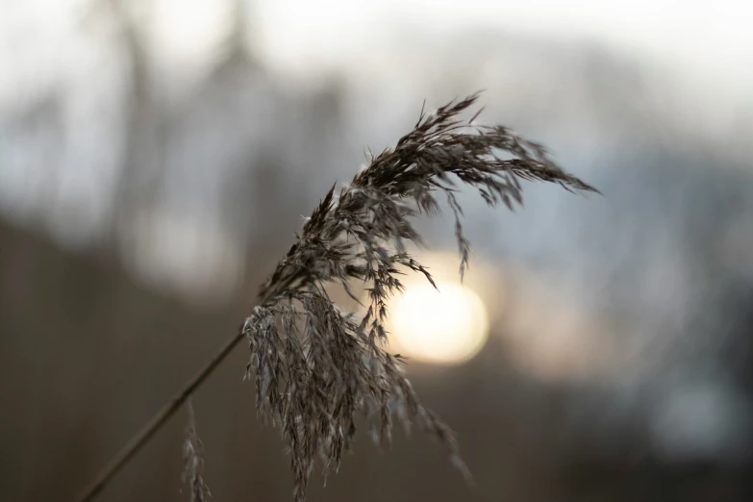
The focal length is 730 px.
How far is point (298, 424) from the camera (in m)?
0.347
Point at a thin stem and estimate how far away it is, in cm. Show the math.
Location: (157, 422)
Edge pixels: (82, 501), (241, 328)
Apparent span = sqrt((241 - 82)**2 + (501 - 328)**2) = 235 px
Physical span ~ 11.6 cm
Distance = focal length * physical span / apparent span = 730 * 11.6 / 235 = 36.0 cm
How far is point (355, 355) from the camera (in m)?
0.339
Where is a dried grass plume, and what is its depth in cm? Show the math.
Location: (371, 256)
Edge pixels: (296, 498), (475, 94)
Apparent span = sqrt((475 - 296)**2 + (498 - 94)**2) = 442 px
Physical span ~ 20.8 cm
Distance = focal length * physical span / apparent span = 730 * 20.8 / 442 = 34.4 cm
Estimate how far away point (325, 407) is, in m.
0.342
